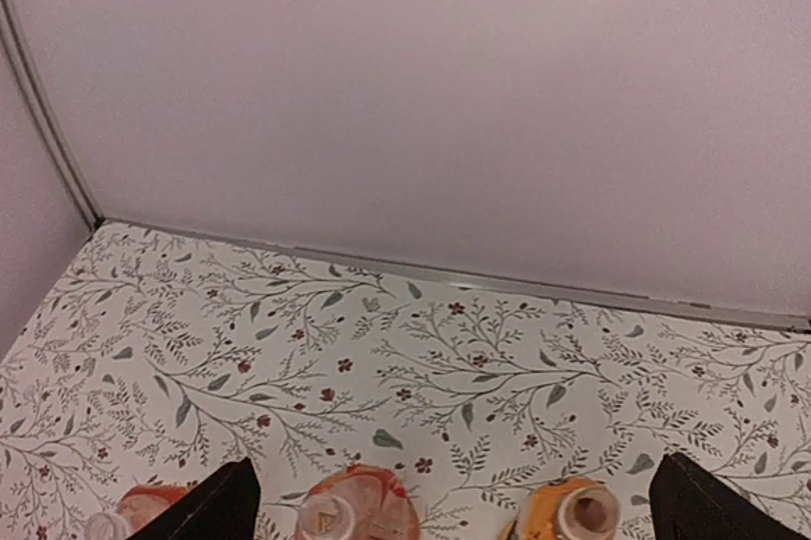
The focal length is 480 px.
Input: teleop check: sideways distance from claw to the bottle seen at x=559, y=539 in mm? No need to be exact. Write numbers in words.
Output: Right by fifty-eight millimetres.
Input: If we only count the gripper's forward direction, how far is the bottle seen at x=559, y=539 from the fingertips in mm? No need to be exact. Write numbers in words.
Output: Sixty-five millimetres.
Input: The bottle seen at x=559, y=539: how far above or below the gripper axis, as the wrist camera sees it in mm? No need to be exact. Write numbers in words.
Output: Down by one hundred forty-two millimetres.
